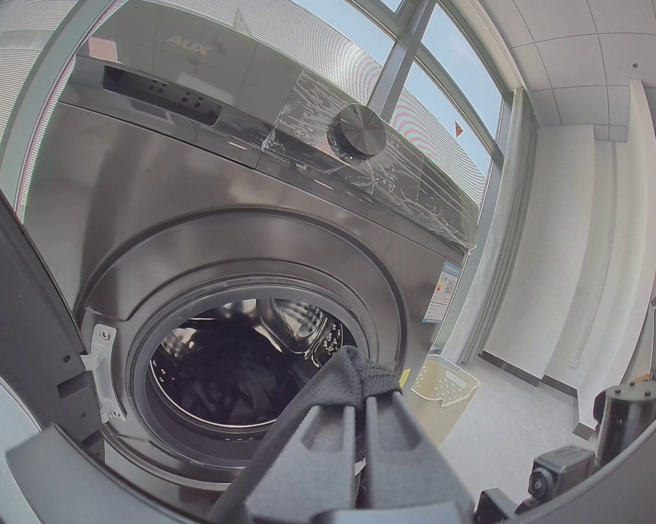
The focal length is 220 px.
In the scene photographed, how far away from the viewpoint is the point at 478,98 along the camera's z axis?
1.337 meters

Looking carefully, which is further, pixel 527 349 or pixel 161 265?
pixel 527 349

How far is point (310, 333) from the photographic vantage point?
632 mm

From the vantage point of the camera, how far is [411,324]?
1.091 feet

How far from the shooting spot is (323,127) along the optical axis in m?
0.191

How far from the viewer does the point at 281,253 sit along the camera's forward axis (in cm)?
22.4

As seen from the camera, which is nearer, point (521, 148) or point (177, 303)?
point (177, 303)

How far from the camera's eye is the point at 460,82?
118.6 centimetres

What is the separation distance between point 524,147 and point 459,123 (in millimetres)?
886

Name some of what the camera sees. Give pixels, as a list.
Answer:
- cloth [342,377]

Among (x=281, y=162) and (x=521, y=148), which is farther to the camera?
(x=521, y=148)

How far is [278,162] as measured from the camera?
0.187 meters

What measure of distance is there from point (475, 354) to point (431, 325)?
2.029m

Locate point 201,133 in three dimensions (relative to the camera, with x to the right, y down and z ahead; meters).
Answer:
(-0.107, -0.104, 0.154)

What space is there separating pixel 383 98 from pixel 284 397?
1243 mm

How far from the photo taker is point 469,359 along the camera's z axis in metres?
1.709

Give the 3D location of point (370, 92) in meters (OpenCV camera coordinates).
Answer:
(0.208, -0.928, 0.996)

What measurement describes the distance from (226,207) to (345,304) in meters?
0.171
